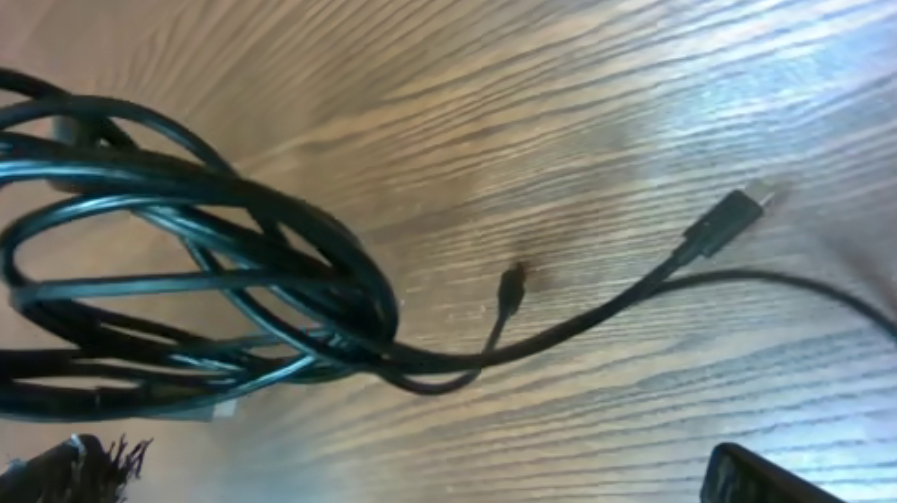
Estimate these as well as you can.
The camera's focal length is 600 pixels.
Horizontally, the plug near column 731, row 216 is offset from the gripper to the right.
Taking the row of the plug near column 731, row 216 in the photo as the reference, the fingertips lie below it.
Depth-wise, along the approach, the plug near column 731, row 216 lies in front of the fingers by 16.9 centimeters.
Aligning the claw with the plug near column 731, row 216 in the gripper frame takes 13.5 centimeters right and 2.1 centimeters down.
